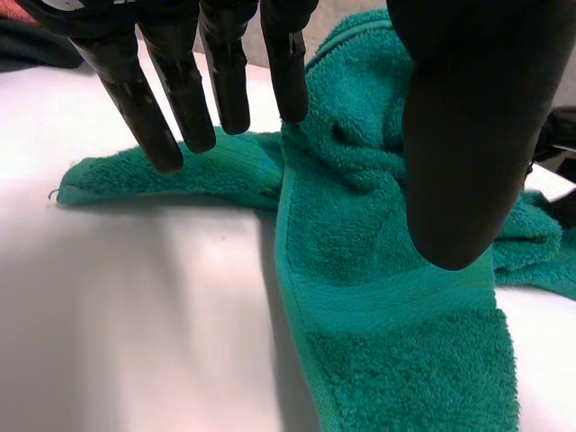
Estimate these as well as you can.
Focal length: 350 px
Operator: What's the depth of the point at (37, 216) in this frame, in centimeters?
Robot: In this image, the depth of the point at (37, 216) is roughly 18 centimeters.
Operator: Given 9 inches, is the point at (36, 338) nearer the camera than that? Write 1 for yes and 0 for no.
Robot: 1
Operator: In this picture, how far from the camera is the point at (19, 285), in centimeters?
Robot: The estimated depth of the point at (19, 285) from the camera is 15 centimeters.
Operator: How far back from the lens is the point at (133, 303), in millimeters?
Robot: The distance between the lens and the point at (133, 303) is 160 millimeters.
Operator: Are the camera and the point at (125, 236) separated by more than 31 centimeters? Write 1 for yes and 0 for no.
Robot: 0
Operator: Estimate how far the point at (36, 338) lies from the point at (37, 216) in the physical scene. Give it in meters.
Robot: The point at (36, 338) lies at a distance from the point at (37, 216) of about 0.07 meters.
